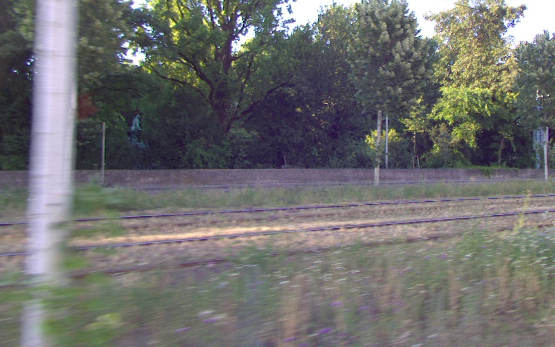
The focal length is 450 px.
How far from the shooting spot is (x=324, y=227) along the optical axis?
25.1 ft

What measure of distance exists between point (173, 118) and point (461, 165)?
20864mm

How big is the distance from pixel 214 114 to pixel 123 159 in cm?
573

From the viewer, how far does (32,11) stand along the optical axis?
7.55ft

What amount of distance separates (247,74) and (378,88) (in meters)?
11.2

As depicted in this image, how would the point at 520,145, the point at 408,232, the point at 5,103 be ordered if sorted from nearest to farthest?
the point at 408,232 < the point at 5,103 < the point at 520,145

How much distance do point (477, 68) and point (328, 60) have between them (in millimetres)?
20809

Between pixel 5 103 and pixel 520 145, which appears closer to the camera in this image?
pixel 5 103

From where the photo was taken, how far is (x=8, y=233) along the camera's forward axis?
7.36 m

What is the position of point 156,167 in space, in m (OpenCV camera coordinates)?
(-6.14, -0.32, 23.91)

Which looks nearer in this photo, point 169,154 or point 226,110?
point 169,154

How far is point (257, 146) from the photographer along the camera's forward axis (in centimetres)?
2716

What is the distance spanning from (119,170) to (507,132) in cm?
3087

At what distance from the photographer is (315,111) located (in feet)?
94.7

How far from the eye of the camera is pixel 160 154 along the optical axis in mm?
25577

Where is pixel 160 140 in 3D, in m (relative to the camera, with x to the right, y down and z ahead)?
(-6.20, -1.74, 24.86)

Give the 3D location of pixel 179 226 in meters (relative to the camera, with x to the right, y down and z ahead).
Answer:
(-1.65, 0.85, 8.01)

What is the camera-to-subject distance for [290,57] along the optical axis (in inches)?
1032

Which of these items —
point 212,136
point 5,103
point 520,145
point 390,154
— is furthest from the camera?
point 520,145

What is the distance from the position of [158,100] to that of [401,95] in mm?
14574

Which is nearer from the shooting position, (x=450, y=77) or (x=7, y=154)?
(x=7, y=154)

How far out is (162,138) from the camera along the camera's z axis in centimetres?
2491

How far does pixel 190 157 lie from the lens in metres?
25.7
